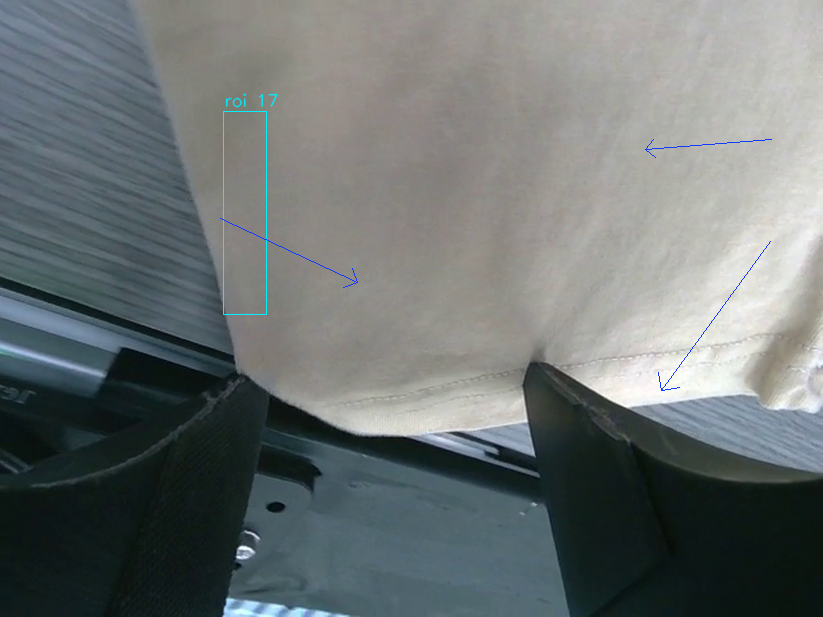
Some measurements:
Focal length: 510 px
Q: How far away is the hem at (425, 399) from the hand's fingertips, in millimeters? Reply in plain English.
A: My estimate: 10 mm.
